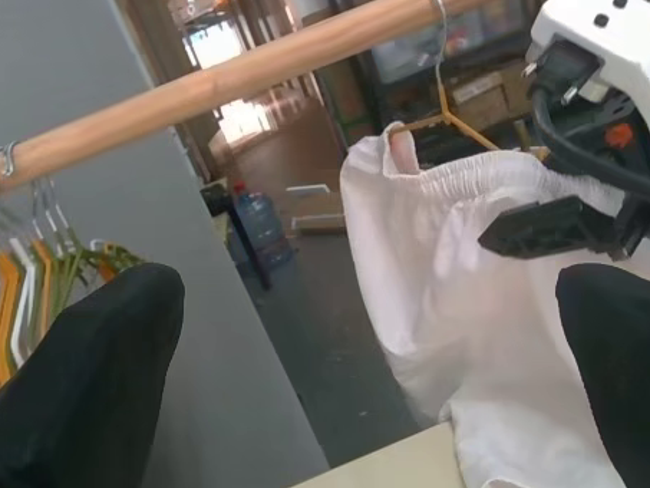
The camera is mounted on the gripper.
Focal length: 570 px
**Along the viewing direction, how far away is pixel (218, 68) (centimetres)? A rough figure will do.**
Approximately 36 centimetres.

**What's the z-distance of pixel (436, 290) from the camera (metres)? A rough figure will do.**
Estimated at 0.43 metres.

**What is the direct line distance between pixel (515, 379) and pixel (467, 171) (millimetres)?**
Around 167 millimetres, point to point.

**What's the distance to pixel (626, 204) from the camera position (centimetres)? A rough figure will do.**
Close to 26 centimetres.

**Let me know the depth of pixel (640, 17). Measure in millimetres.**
About 225 millimetres from the camera.

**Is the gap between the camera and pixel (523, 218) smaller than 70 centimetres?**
yes

